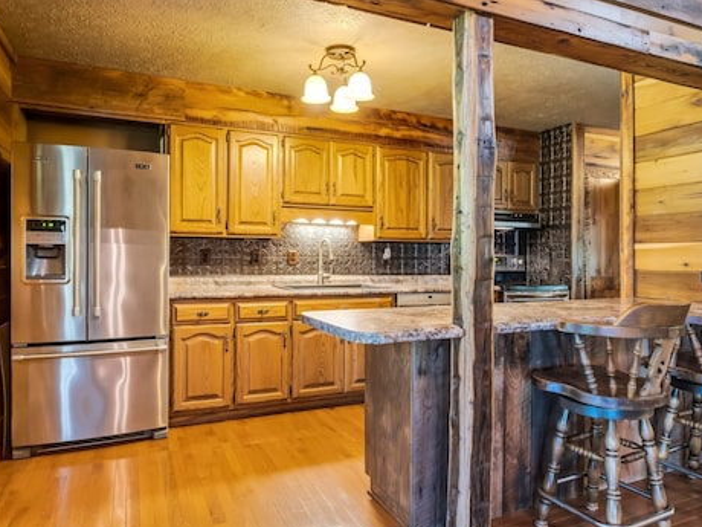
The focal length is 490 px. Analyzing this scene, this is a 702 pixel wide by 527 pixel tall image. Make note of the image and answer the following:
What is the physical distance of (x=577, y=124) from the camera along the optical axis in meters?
4.81

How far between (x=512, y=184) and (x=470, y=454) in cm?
379

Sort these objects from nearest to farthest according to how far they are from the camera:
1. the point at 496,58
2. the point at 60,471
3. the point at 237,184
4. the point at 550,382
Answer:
1. the point at 550,382
2. the point at 60,471
3. the point at 496,58
4. the point at 237,184

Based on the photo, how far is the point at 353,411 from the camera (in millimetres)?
3734

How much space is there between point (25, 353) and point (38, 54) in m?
1.89

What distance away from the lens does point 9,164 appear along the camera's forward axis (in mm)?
3050

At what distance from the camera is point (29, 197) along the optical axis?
9.37 feet

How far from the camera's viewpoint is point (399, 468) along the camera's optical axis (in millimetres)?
2090

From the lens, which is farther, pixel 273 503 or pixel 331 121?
pixel 331 121

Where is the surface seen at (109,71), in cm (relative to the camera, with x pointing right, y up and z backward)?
(-169, 134, -339)

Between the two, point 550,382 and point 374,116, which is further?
point 374,116

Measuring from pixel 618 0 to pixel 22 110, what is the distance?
3630 mm

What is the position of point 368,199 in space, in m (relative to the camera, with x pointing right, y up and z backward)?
(0.15, 0.57, -4.32)

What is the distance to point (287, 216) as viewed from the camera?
4.04 metres

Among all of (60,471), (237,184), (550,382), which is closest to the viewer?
(550,382)

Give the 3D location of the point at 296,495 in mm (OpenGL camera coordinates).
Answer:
(-261, -1111, -2388)

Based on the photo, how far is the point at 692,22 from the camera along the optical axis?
7.35ft

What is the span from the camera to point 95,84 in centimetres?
336

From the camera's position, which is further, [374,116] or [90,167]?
[374,116]

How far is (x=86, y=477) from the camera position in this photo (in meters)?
2.59

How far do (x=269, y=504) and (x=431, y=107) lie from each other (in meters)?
3.36

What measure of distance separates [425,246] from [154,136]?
2.66 m

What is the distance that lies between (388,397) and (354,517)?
552 millimetres
